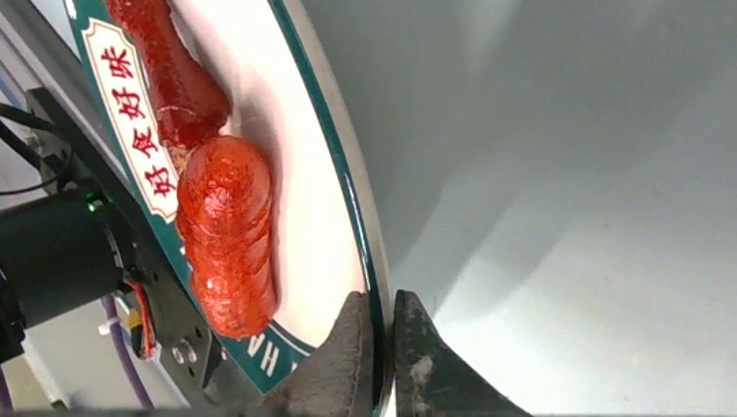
is point column 392, row 155 behind point column 161, row 400 depth-wise
nope
Estimate, in the real 3D scene, the distance from point column 392, row 155 to point column 322, row 216. Use centimetres.
2.7
From the camera, how far is point column 322, row 216? Use centimetres.
17.1
How far does point column 195, row 65 lie from the point of view of this shot? Use centimetres.
18.6
How much distance separates the camera from point column 203, row 84? Use centimetres.
18.5
i need the depth for point column 592, row 94
Use centimetres.
11.9
Is point column 438, row 342 less than 5 cm out from the lens?
nope
